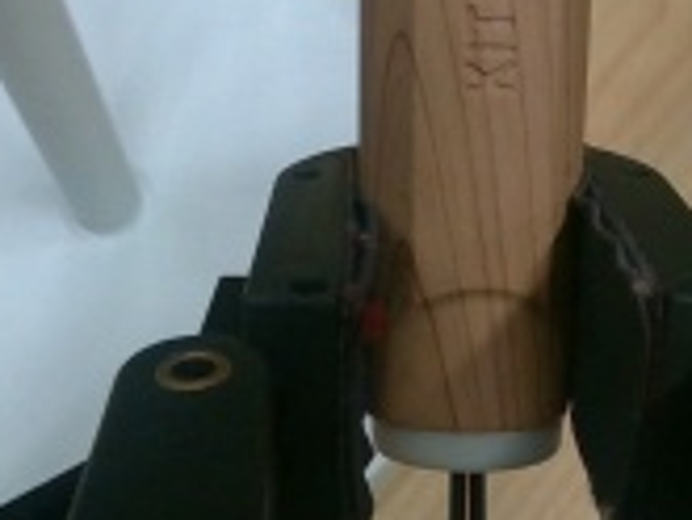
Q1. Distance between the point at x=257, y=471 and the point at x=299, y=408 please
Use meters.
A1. 0.016 meters

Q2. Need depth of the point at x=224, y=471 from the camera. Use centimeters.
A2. 6.2 centimeters

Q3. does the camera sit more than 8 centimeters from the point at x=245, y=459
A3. no

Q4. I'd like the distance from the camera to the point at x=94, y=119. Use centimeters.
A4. 21.6 centimeters

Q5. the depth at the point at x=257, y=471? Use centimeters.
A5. 6.2 centimeters

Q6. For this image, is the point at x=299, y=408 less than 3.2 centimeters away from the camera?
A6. no

